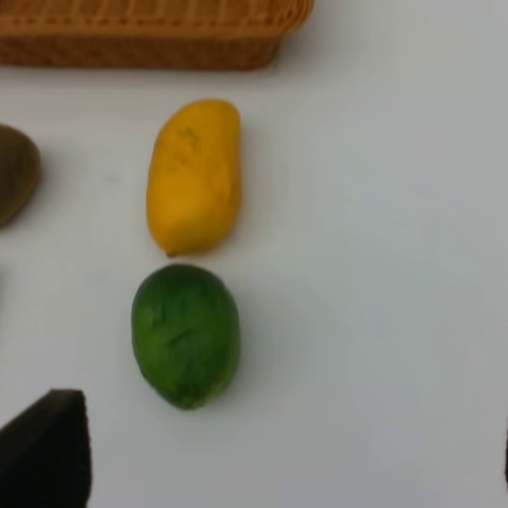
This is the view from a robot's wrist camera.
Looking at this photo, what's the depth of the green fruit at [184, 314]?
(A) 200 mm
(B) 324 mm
(B) 324 mm
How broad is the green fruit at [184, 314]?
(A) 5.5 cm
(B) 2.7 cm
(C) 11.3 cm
(A) 5.5 cm
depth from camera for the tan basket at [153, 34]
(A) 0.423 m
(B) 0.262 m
(A) 0.423 m
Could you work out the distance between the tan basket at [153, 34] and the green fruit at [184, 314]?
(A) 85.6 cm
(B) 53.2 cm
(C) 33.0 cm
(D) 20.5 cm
(D) 20.5 cm
